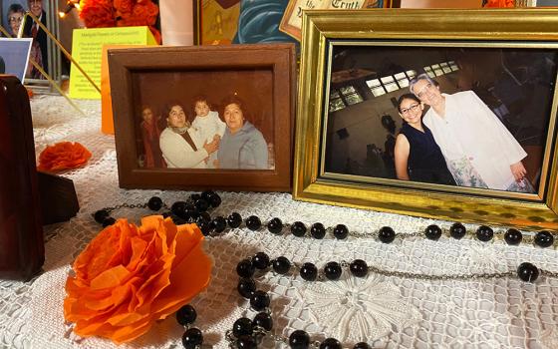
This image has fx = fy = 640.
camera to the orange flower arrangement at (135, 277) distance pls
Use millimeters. roughly 465 millimeters
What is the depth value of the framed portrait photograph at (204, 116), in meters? roughly 0.676 meters
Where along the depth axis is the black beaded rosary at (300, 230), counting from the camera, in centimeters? roughly 60.3 centimeters
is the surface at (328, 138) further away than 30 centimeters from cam yep
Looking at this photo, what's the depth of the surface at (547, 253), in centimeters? roughly 57.6 centimeters
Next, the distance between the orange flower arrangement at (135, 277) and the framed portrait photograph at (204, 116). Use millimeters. roughly 252 millimeters
